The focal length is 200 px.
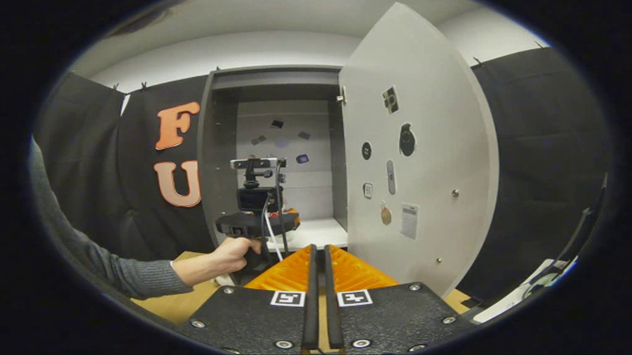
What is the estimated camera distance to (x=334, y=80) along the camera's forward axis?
1.721 ft

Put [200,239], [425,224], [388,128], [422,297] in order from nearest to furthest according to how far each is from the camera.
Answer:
[422,297], [425,224], [388,128], [200,239]

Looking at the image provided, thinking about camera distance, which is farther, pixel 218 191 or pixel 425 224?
pixel 218 191

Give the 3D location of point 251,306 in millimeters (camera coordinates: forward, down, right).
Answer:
(64, 64, -28)

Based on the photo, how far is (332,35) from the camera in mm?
1431

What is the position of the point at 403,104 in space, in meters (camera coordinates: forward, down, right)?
(0.238, -0.115, 0.124)

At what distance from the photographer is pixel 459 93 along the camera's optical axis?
13.8cm

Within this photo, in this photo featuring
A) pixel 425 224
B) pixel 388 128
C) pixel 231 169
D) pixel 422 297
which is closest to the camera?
pixel 422 297

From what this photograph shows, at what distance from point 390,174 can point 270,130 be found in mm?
667

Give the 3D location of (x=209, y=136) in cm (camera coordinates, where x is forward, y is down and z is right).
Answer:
(50.0, -13.4, -31.0)

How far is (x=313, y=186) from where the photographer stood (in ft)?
2.933

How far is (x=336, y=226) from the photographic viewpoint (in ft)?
2.470

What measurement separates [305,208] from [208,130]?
1.889 ft

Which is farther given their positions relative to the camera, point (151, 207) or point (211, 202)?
point (151, 207)

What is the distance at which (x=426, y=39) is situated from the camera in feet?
0.495

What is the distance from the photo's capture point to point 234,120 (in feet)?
2.451

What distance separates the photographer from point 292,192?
879mm

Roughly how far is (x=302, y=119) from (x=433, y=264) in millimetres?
817

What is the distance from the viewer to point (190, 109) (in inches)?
35.46

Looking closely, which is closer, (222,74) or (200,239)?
(222,74)

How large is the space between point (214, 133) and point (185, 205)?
2.256 feet

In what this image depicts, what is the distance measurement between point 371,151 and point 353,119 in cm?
12.0

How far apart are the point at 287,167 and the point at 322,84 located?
0.452m
